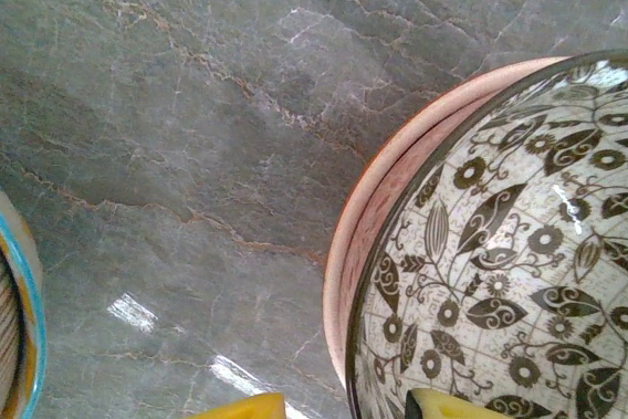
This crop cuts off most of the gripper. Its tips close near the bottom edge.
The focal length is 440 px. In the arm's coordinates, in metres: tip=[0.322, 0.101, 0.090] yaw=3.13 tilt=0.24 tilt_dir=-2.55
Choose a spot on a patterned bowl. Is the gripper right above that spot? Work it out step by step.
Patterned bowl: at (526, 283)
Going straight down, the gripper lands at: (301, 281)
Gap right in the picture ≈ 0.079 m
Gap up in the picture ≈ 0.001 m
Picture right, in the arm's axes = (cos(yaw), sin(yaw)) = (cos(3.13), sin(3.13)) = (-1.000, 0.012)
Picture up, in the arm's axes = (-sin(yaw), cos(yaw)) = (-0.012, -1.000)
Move = gap right * picture right + gap up * picture up = 0.079 * (-1.000, 0.012) + 0.001 * (-0.012, -1.000) = (-0.079, 0.000) m
New position = tip + move = (0.322, 0.101) + (-0.079, 0.000) = (0.243, 0.101) m
Distance to move = sqrt((-0.079)^2 + 0.000^2) = 0.079 m
Lined up (within 0.02 m)? 0.079 >= 0.02, so no
